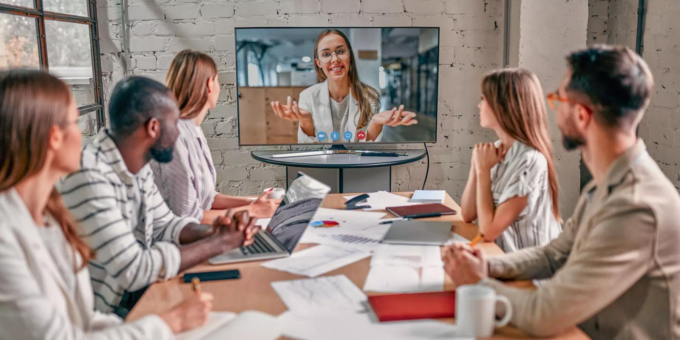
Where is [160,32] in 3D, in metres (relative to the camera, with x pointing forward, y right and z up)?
(3.48, -1.11, 0.85)

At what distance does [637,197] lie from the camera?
103 centimetres

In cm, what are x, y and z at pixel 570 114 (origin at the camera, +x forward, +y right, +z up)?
(118, 48, 12)

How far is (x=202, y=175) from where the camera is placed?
2125 millimetres

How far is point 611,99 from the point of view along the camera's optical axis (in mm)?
1104

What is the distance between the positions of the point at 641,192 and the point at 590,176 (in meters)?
2.97

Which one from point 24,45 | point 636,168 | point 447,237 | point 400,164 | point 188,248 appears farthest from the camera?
point 400,164

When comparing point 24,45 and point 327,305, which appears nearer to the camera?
point 327,305

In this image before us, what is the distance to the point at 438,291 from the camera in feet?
4.15

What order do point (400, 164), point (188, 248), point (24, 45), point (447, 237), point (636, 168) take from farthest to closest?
point (400, 164) → point (24, 45) → point (447, 237) → point (188, 248) → point (636, 168)

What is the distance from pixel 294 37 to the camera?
10.9ft

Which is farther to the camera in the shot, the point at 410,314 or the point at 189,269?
the point at 189,269

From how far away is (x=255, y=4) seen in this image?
11.4 ft

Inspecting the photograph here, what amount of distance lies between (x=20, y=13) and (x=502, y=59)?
2.66 meters

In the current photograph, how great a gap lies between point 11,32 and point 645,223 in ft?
8.07

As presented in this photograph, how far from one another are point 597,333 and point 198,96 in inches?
61.3

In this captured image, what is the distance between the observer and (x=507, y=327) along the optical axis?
3.56ft

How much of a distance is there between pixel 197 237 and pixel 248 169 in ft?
6.59

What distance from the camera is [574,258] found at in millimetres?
1088

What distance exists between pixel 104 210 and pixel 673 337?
4.04 ft

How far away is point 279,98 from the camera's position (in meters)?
3.41

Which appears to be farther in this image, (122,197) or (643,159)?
(122,197)

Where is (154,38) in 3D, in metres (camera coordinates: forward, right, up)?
(3.49, -1.15, 0.81)
